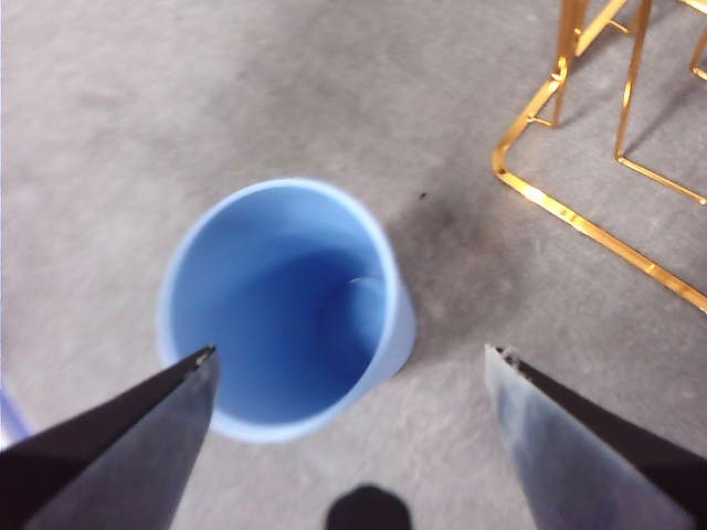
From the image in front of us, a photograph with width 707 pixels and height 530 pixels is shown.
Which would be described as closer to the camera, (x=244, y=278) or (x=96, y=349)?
(x=244, y=278)

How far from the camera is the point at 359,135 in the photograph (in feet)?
0.92

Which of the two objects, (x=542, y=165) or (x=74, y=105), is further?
(x=74, y=105)

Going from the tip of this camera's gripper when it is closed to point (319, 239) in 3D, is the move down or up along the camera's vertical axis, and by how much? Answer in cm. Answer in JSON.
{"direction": "up", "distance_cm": 4.0}

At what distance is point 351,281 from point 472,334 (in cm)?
6.7

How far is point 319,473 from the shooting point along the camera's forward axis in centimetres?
24.7

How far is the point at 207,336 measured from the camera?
182 mm

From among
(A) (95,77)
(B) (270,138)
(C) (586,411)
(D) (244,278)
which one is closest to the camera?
(C) (586,411)

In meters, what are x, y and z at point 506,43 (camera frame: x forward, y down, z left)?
(0.265, -0.117, -0.076)

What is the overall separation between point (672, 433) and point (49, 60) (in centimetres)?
44.4

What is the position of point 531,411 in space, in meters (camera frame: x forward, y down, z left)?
(0.109, 0.032, -0.037)

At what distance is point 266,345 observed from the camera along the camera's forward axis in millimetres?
214

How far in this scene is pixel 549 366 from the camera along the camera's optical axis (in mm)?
229

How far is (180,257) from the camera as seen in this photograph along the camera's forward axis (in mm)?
171

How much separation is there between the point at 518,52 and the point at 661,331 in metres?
0.15

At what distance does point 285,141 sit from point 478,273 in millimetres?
136

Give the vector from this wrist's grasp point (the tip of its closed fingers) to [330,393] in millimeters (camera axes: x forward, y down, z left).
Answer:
(91, 27, 15)

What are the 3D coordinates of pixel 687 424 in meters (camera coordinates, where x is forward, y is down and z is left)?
(0.209, 0.068, -0.136)

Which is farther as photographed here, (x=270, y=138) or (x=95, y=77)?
(x=95, y=77)

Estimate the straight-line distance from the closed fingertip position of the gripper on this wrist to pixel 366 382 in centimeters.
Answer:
2.3

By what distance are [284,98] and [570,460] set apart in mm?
259

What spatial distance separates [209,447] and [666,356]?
0.23 m

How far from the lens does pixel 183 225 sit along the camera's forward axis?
0.30 meters

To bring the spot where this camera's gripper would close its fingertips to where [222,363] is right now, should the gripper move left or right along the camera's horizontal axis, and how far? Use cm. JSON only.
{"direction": "left", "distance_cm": 5.1}

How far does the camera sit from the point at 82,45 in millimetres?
354

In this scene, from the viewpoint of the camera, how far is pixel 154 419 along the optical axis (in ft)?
0.31

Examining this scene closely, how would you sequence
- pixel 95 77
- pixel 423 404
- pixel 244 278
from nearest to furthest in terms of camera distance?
1. pixel 244 278
2. pixel 423 404
3. pixel 95 77
